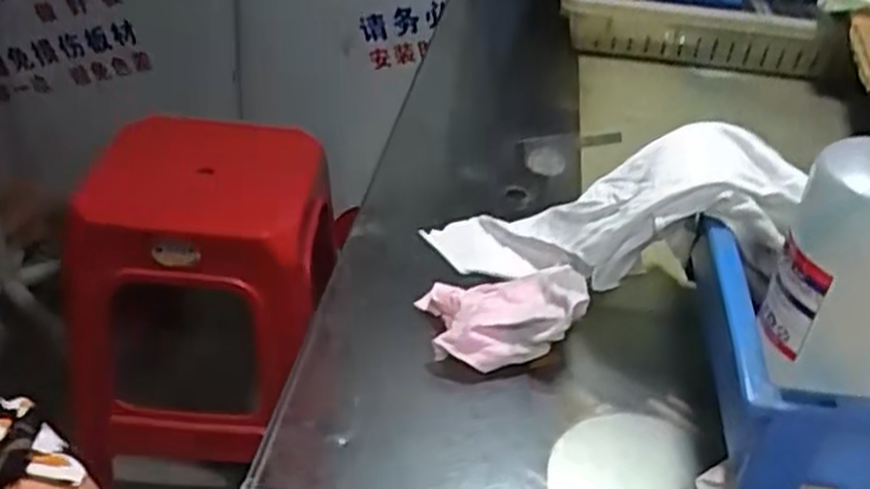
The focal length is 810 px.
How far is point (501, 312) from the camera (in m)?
0.45
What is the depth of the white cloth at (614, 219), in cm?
50.2
